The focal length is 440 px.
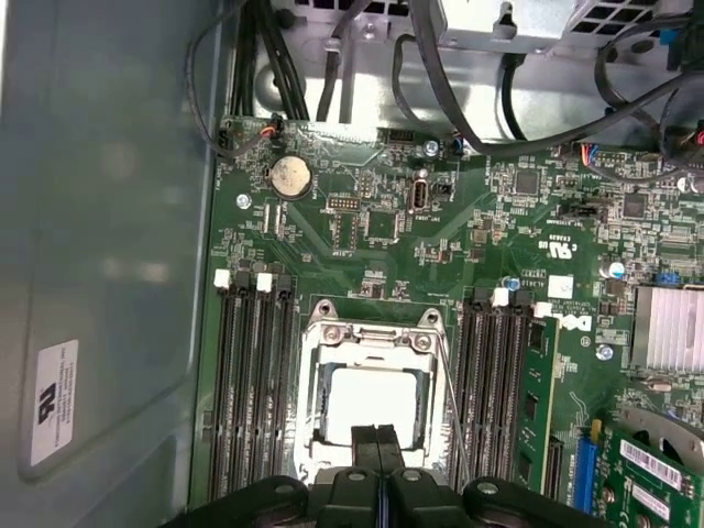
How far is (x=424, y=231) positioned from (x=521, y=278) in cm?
5.7

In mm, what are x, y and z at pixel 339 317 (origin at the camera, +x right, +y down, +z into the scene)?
(-5, 25, 227)

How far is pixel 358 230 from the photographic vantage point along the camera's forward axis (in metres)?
0.227

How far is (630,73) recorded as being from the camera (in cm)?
24.3

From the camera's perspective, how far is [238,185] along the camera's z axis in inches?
8.92

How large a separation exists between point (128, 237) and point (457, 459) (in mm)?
188

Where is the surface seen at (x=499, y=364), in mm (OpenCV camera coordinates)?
(77, 49, 223)

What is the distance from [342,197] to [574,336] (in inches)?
5.59

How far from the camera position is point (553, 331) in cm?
19.7

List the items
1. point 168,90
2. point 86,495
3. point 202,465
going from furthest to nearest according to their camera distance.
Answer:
point 202,465
point 168,90
point 86,495

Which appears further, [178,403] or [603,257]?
[603,257]

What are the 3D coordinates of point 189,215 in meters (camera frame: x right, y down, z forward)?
(-0.075, -0.025, 0.204)

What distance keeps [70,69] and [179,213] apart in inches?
3.33

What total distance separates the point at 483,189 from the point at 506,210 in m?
0.016

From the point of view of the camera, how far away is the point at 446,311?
0.746ft

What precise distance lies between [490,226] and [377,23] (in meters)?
0.125

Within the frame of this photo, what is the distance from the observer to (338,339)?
0.220 metres

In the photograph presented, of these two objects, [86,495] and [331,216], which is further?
[331,216]

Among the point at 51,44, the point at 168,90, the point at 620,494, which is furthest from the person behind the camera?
the point at 620,494

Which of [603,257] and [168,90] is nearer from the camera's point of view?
[168,90]

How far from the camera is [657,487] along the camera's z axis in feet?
0.584

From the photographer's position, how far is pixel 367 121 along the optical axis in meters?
0.241

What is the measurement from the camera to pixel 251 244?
22.7 cm
